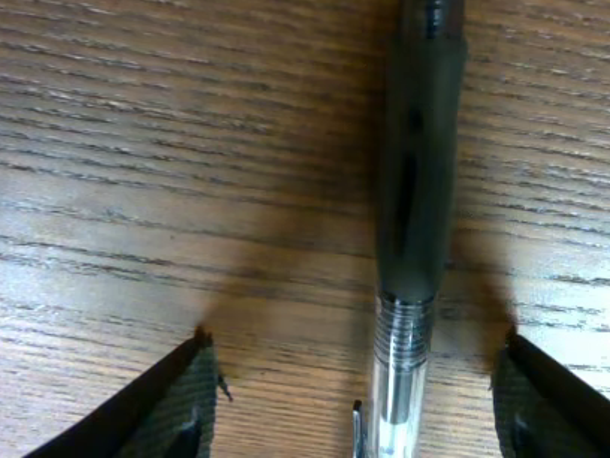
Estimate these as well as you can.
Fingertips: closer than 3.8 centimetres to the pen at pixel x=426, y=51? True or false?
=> False
